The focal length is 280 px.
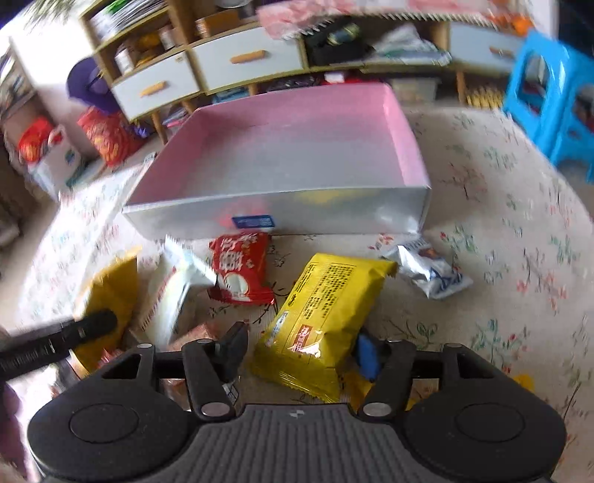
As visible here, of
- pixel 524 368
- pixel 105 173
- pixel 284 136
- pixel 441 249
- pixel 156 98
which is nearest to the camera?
pixel 524 368

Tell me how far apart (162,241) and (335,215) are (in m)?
0.166

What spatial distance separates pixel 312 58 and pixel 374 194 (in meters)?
0.889

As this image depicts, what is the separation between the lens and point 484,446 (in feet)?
0.119

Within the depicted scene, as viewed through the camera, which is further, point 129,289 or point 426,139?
point 426,139

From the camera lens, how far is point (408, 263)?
0.166 meters

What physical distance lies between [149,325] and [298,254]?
0.121 metres

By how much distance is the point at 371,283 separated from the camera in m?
0.142

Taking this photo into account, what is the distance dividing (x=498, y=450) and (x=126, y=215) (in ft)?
0.890

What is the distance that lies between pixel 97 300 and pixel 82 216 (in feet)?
0.859

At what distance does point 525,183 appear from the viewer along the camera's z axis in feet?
0.658

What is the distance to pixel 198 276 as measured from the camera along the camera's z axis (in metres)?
0.171

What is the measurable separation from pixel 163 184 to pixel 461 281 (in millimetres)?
281

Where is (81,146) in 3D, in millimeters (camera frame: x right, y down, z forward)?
(-1291, -691, 1148)

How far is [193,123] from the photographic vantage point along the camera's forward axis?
30.3 centimetres

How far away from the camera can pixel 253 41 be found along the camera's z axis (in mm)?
693

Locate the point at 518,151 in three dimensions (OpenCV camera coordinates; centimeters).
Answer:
(25.8, -13.1, 22.8)

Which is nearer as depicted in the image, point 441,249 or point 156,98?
point 441,249

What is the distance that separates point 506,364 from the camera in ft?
0.413

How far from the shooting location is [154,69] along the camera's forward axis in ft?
2.396

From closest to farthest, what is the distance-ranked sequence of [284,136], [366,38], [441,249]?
[441,249]
[284,136]
[366,38]

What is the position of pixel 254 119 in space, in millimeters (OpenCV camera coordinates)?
(-56, -183, 317)

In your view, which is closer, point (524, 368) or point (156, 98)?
point (524, 368)
